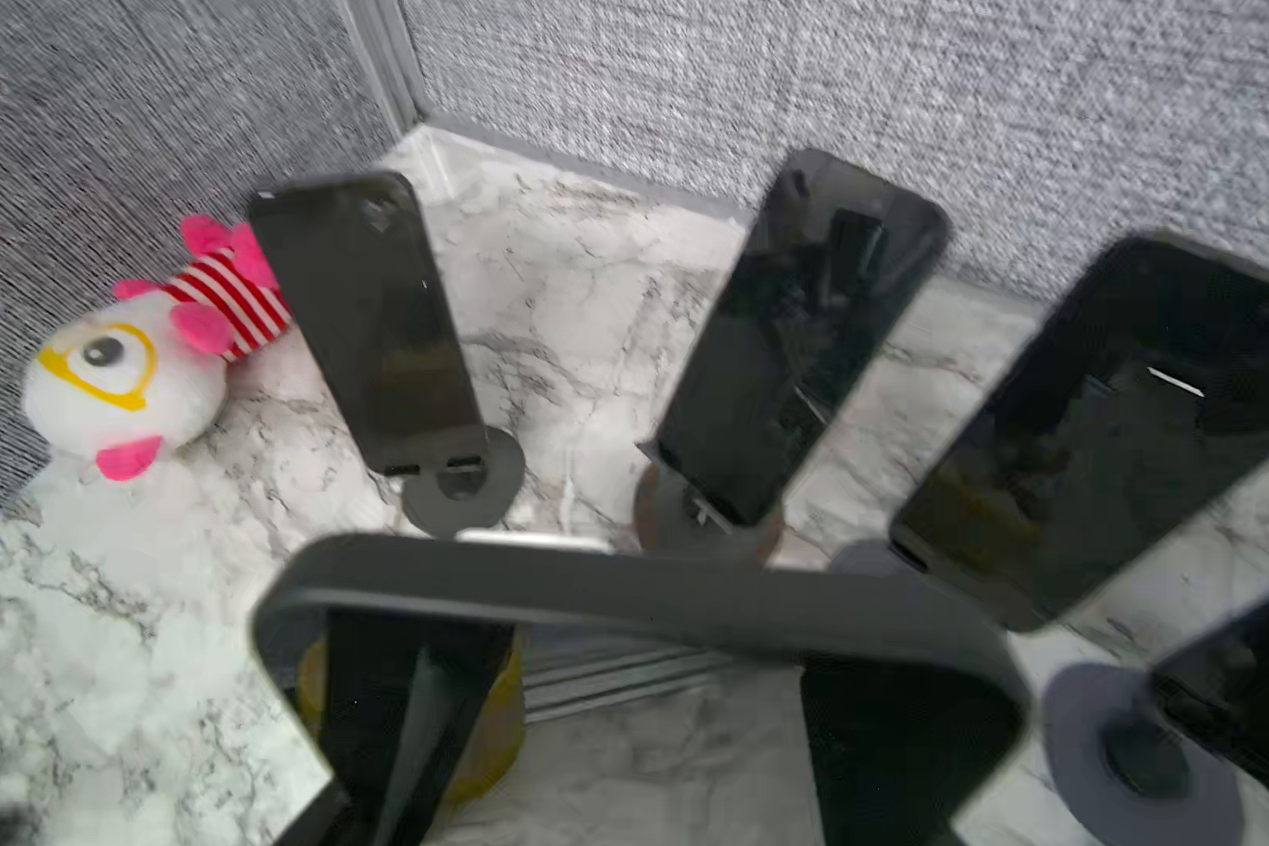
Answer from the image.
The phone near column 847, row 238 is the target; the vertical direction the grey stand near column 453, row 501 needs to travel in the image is up.
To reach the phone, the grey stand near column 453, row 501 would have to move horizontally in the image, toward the right.
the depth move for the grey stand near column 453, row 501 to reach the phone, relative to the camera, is closer
